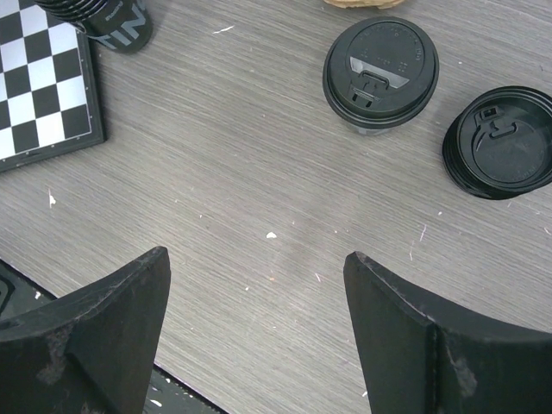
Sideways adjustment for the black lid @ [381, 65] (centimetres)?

Right 9.5 centimetres

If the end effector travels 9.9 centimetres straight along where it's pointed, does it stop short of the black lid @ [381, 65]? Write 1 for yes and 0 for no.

1

